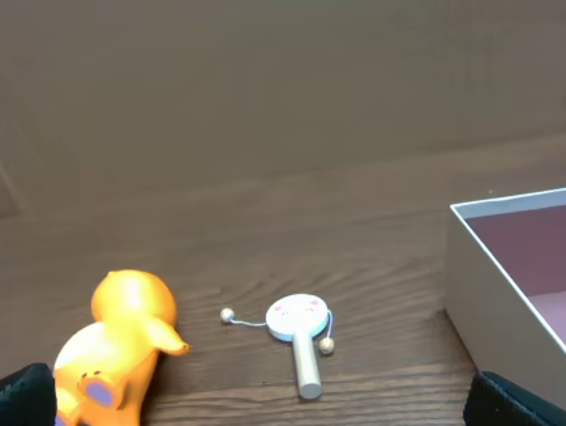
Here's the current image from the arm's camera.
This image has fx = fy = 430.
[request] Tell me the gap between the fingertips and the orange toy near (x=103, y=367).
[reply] Around 17.8 cm
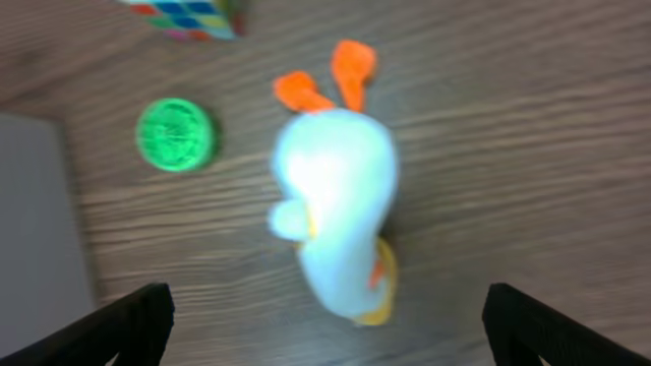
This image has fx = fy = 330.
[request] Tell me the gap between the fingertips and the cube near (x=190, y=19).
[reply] Around 21.1 cm
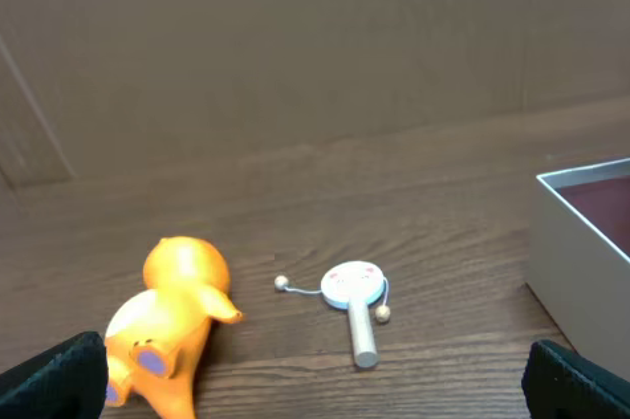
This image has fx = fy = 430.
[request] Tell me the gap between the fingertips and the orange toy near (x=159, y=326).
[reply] Around 18.1 cm
